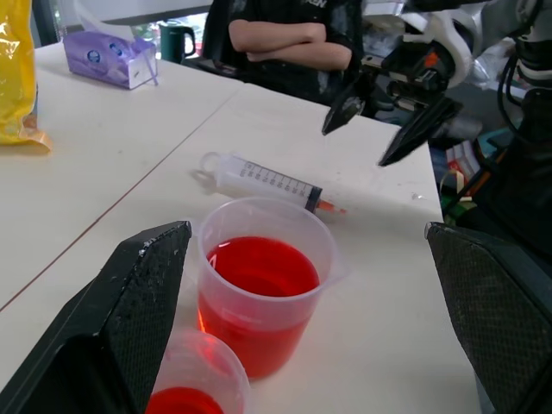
Operator: The surface at (175,272) nearer to the lens than the surface at (153,169)?
Robot: Yep
Operator: Need to know the nearer one: the surface at (328,278) or the surface at (479,364).
Robot: The surface at (479,364)
Operator: Work out which of the surface at (242,383) and the surface at (305,53) is closer to the camera.
Robot: The surface at (242,383)
